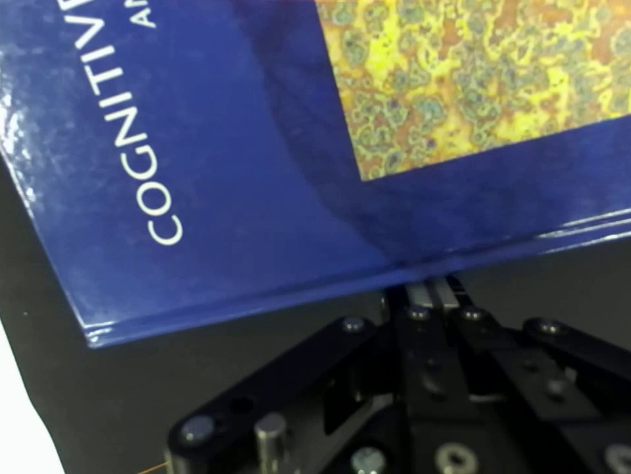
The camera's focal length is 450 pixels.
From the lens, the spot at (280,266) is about 0.142 metres away.
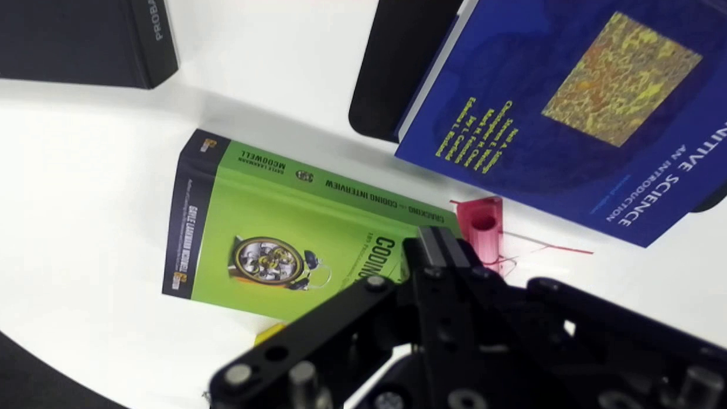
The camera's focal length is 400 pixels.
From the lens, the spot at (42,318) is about 0.506 metres away.
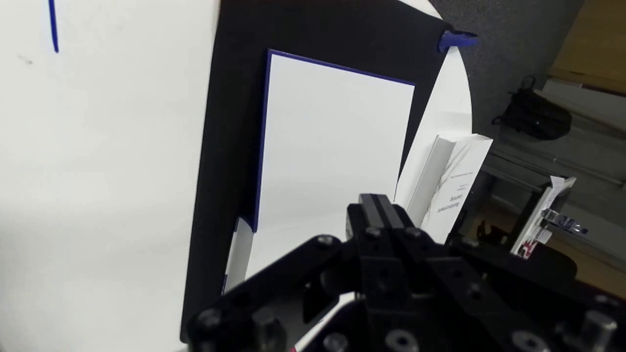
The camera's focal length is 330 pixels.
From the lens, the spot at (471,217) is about 3.287 metres away.
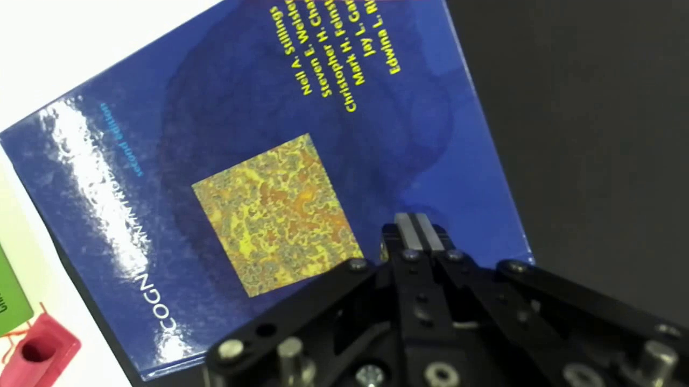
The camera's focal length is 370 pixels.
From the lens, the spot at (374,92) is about 0.176 metres away.
